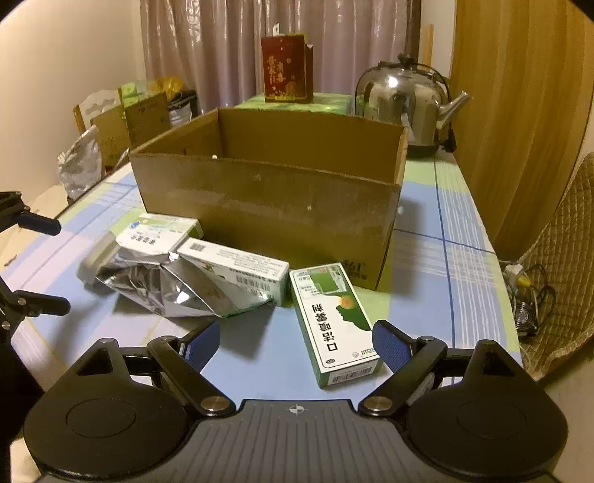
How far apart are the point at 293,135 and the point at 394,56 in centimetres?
117.7

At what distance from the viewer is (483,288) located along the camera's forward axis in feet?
0.958

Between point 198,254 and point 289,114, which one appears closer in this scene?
point 198,254

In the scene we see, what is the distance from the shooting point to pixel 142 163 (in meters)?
0.307

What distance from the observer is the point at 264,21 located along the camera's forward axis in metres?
1.083

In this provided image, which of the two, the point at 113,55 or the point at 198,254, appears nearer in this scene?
the point at 198,254

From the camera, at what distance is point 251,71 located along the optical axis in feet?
4.295

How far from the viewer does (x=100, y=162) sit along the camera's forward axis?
1.010 meters

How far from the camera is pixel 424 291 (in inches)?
11.53

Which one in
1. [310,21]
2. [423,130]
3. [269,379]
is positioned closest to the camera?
[269,379]

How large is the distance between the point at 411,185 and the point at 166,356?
1.674 feet

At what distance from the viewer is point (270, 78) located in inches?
21.56

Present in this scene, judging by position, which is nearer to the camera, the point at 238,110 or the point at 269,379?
the point at 269,379

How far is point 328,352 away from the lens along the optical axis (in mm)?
209

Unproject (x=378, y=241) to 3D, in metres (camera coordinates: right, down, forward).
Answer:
(0.081, -0.011, 0.254)

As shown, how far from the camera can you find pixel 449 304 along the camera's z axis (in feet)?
0.909

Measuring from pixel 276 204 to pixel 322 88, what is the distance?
4.600ft

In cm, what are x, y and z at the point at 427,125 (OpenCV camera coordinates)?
(30.2, -28.9, 52.0)

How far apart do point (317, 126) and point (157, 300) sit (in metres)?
0.342

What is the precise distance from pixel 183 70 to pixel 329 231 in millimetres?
1769

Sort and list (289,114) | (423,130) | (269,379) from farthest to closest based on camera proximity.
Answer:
(423,130), (289,114), (269,379)

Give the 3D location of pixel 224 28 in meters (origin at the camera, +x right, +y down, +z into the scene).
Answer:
(-0.400, -1.278, 1.135)

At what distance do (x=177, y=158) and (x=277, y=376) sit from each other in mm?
253
